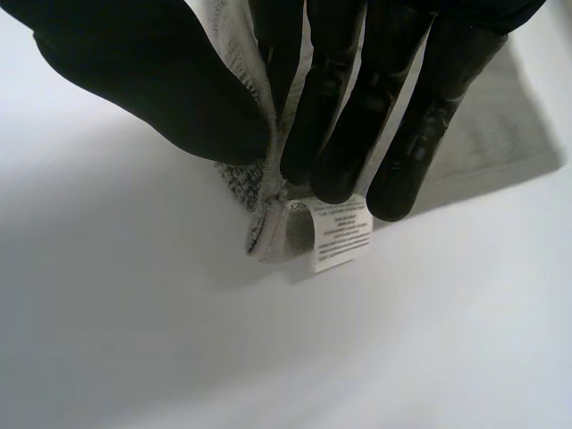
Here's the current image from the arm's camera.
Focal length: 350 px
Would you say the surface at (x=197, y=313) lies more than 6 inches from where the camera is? Yes.
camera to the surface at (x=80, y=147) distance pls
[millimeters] 310 millimeters.
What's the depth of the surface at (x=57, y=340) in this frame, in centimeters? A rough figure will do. 28 centimeters.
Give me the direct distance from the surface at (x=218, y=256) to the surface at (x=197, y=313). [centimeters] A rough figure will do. 5 centimeters.
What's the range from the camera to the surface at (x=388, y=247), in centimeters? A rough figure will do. 38 centimeters.
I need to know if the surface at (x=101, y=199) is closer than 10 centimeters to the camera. No.
